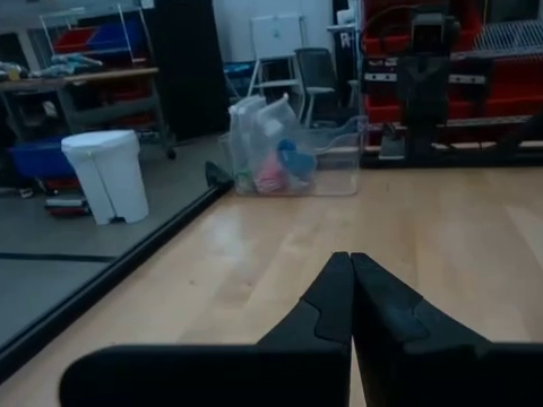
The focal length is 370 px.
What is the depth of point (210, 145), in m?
4.493
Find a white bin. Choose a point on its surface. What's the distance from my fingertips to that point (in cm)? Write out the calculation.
Where the fingertips would meet: pixel (350, 270), depth ≈ 11.0 cm
White bin: pixel (102, 152), depth ≈ 234.3 cm
Forward = object depth - fingertip depth = 234.3 - 11.0 = 223.3 cm
Right of the fingertips ≈ -139.2 cm
Down from the fingertips ≈ -37.2 cm
Distance = √(forward² + right² + down²) = √(223.3² + (-139.2)² + (-37.2)²) = 265.8 cm
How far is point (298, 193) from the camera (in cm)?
64.6
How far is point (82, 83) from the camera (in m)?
3.016
